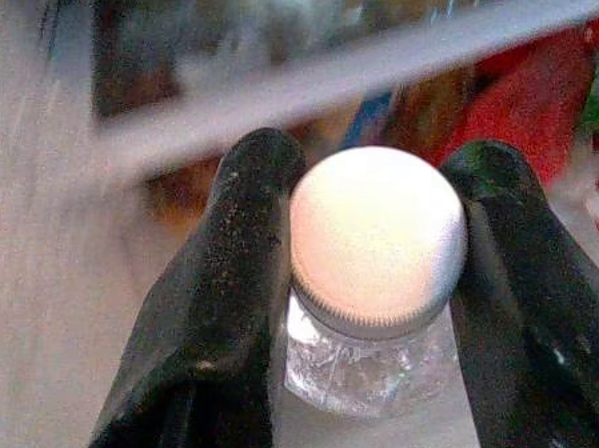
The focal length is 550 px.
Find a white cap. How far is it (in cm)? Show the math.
Location: (379, 231)
Opposite edges: (374, 146), (382, 337)
Apparent size = √((382 - 374)² + (337 - 146)²) = 191 px
Real size ≈ 2.9 cm
Depth = focal length · real size / apparent size = 550 · 2.9 / 191 = 8.4 cm
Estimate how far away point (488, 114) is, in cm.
43.1
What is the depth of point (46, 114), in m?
0.24
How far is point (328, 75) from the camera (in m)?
0.30
